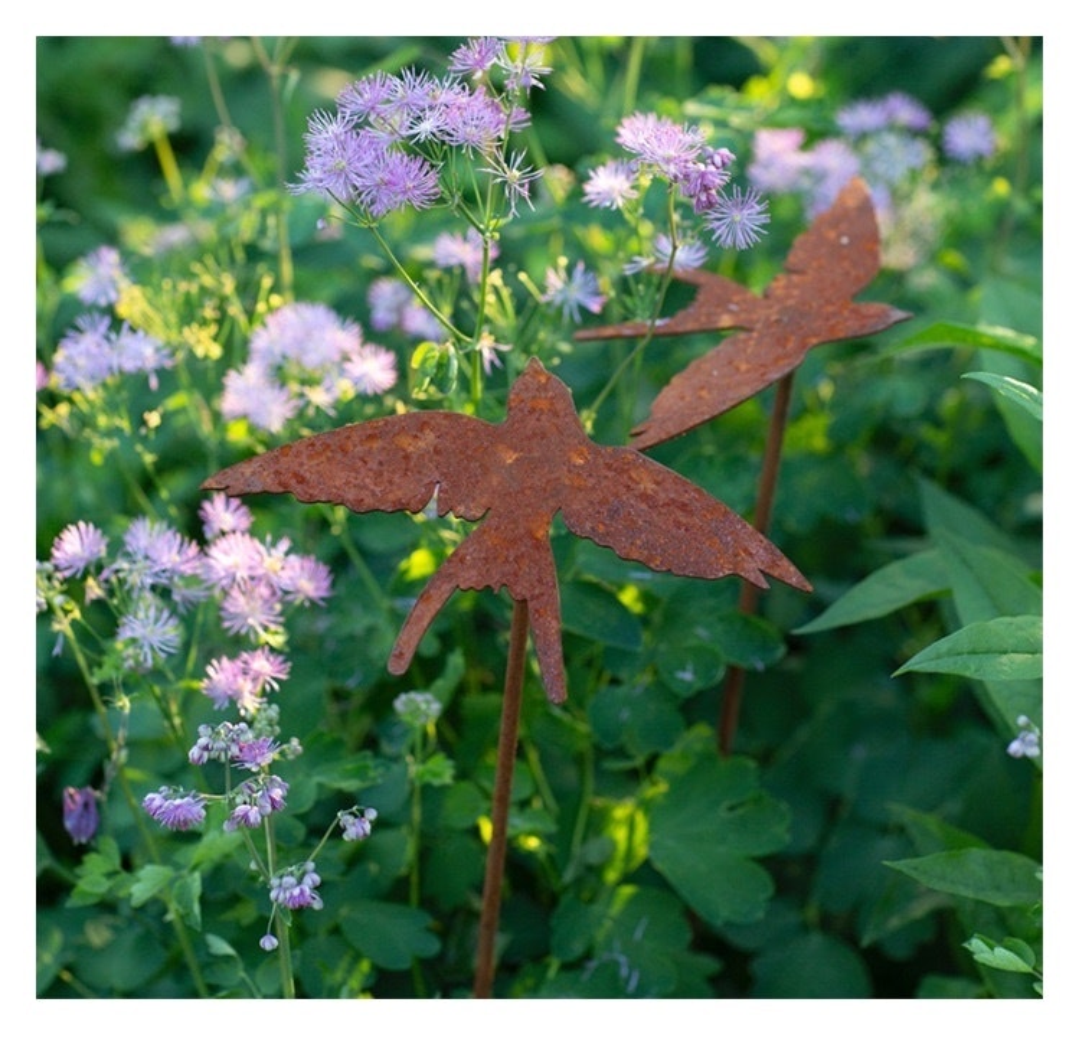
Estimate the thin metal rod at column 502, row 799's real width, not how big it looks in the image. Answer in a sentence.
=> The true width of the thin metal rod at column 502, row 799 is 0.2 inches.
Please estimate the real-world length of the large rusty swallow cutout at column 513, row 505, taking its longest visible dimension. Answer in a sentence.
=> Lengthwise, the large rusty swallow cutout at column 513, row 505 comes in at around 7.3 inches.
